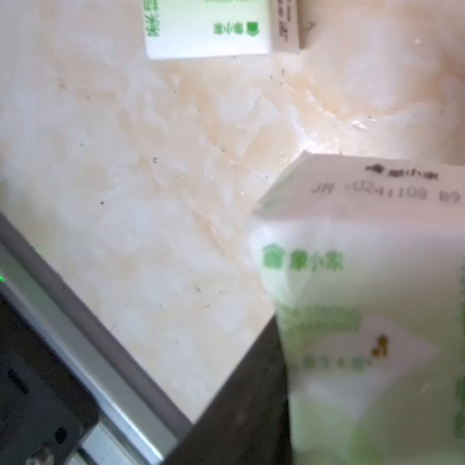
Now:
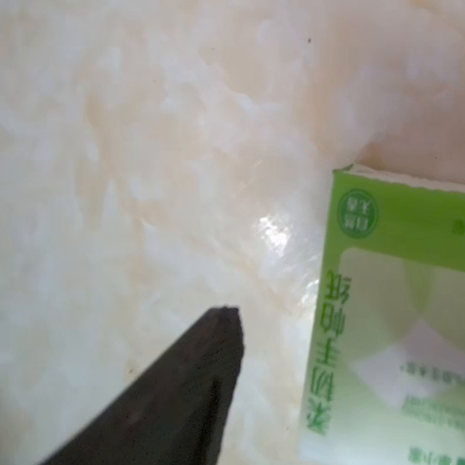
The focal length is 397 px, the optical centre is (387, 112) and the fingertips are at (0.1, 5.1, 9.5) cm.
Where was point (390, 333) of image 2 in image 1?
out of view
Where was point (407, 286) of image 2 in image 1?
out of view
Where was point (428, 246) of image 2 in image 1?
out of view
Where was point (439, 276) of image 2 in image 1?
out of view
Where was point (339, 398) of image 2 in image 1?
[162, 5]
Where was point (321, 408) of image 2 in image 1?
[152, 18]
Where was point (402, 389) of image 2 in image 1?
out of view
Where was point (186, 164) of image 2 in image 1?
out of view
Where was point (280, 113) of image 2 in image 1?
out of view
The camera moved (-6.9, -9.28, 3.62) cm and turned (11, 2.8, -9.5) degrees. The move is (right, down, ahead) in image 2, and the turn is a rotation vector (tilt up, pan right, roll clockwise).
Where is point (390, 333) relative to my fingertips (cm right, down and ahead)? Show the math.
Same point in image 1: out of view, so can't triangulate
Estimated depth ≈ 10.4 cm
Right of the camera ≈ 0.1 cm
Down from the camera ≈ 5.4 cm
From the fingertips = (right, down, depth) - fingertips = (0.1, 5.4, 10.4) - (0.1, 5.1, 9.5) = (0.0, 0.3, 0.9) cm
Between the fingers? maybe
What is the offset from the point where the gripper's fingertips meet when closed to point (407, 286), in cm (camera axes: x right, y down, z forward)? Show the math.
Same point in image 1: out of view, so can't triangulate
Estimated depth ≈ 10.5 cm
Right of the camera ≈ 0.5 cm
Down from the camera ≈ 4.3 cm
From the fingertips = (right, down, depth) - fingertips = (0.5, 4.3, 10.5) - (0.1, 5.1, 9.5) = (0.4, -0.8, 1.0) cm
Between the fingers? maybe
